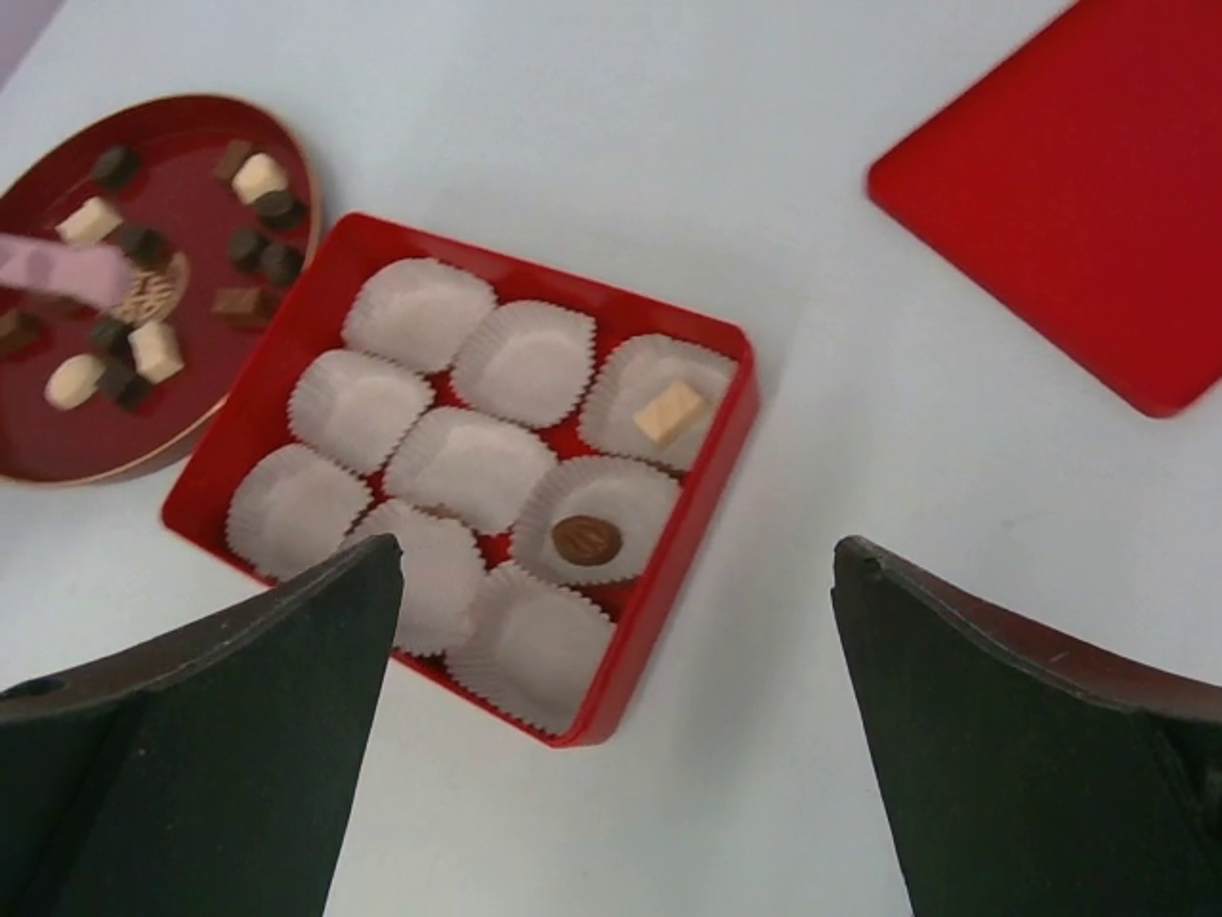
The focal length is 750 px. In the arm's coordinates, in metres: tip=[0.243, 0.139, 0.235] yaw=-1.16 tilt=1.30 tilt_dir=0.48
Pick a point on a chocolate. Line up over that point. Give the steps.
Chocolate: at (587, 539)
Where the gripper would land: (729, 678)
Offset right in the picture ≈ -0.064 m
Offset up in the picture ≈ 0.066 m
Picture right, in the arm's axes = (cos(yaw), sin(yaw)) = (cos(-1.16), sin(-1.16)) = (0.399, -0.917)
Picture up, in the arm's axes = (-sin(yaw), cos(yaw)) = (0.917, 0.399)
Move = offset right × picture right + offset up × picture up = -0.064 × (0.399, -0.917) + 0.066 × (0.917, 0.399) = (0.035, 0.085) m
Goal = tip + move = (0.243, 0.139) + (0.035, 0.085) = (0.278, 0.224) m
Distance to move = √(0.035² + 0.085²) = 0.092 m
Lined up before the move (within 0.02 m)? 0.092 ≥ 0.02, so no
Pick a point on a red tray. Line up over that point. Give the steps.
Red tray: at (1062, 182)
Where the gripper would land: (729, 678)
Offset right in the picture ≈ 0.189 m
Offset up in the picture ≈ 0.243 m
Picture right, in the arm's axes = (cos(yaw), sin(yaw)) = (cos(-1.16), sin(-1.16)) = (0.399, -0.917)
Picture up, in the arm's axes = (-sin(yaw), cos(yaw)) = (0.917, 0.399)
Move = offset right × picture right + offset up × picture up = 0.189 × (0.399, -0.917) + 0.243 × (0.917, 0.399) = (0.298, -0.076) m
Goal = tip + move = (0.243, 0.139) + (0.298, -0.076) = (0.541, 0.063) m
Distance to move = √(0.298² + (-0.076)²) = 0.308 m
Lined up before the move (within 0.02 m)? 0.308 ≥ 0.02, so no
